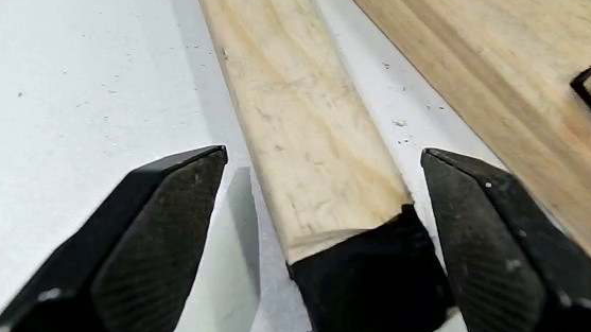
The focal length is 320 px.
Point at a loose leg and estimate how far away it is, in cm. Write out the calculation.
Pixel: (279, 82)
Edges: (242, 129), (354, 89)
Apparent size = √((354 - 242)² + (129 - 89)²) = 119 px
True size ≈ 3.8 cm
Distance from the camera = focal length × true size / apparent size = 320 × 3.8 / 119 = 10.2 cm
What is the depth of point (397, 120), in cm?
12.6
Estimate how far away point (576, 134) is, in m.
0.10
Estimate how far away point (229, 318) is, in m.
0.09
